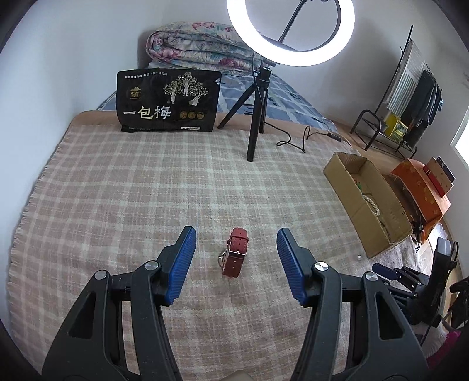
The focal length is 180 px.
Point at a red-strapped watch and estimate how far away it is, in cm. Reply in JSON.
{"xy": [234, 251], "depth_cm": 19.0}
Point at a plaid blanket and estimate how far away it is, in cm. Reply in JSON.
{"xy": [117, 190], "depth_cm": 25.4}
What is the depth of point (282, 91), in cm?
95.9
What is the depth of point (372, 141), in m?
1.472
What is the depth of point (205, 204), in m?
0.283
